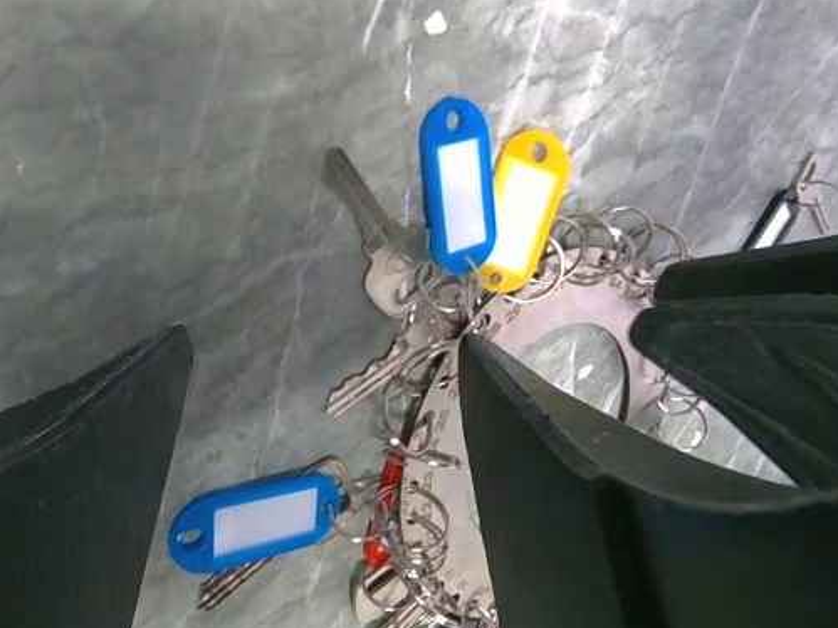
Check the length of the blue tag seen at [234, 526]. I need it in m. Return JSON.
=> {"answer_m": 0.049}
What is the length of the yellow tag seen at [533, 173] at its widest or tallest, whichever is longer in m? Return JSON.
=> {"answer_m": 0.048}
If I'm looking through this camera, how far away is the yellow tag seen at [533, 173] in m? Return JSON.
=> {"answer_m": 0.192}
